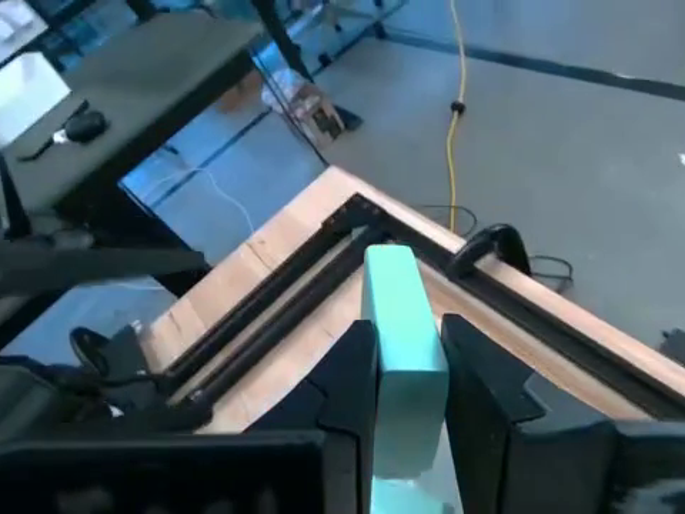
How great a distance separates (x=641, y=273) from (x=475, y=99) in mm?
1151

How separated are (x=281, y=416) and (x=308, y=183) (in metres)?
2.163

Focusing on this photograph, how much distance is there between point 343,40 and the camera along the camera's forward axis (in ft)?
9.782

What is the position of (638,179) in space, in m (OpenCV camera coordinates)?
(0.961, -0.252, 1.456)

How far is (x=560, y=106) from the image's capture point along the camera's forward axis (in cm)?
182.2

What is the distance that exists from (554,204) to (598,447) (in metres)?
1.664

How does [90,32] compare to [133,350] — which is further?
[90,32]

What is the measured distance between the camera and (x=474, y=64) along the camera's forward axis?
2265mm

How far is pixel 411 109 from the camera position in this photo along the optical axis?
225.6 centimetres

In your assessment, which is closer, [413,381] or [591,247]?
[413,381]

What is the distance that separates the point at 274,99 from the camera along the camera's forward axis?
2.359 meters

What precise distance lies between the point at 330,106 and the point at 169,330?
186.8 centimetres

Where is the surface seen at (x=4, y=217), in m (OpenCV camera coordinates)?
(-0.488, -0.057, 0.686)

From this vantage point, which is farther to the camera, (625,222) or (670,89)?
(670,89)

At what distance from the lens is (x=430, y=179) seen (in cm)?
188.5

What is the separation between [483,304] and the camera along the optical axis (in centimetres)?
43.0

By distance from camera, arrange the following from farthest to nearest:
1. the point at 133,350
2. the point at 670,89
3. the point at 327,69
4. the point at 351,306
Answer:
1. the point at 327,69
2. the point at 670,89
3. the point at 133,350
4. the point at 351,306

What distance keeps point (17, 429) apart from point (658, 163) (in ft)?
5.694

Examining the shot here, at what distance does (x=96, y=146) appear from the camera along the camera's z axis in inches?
29.35

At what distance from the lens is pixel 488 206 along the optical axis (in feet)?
5.463

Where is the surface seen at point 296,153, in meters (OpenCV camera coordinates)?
(-0.236, -0.532, 2.400)

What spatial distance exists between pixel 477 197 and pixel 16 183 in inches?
55.40

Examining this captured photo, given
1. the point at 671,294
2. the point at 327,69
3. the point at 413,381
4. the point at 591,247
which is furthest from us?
the point at 327,69
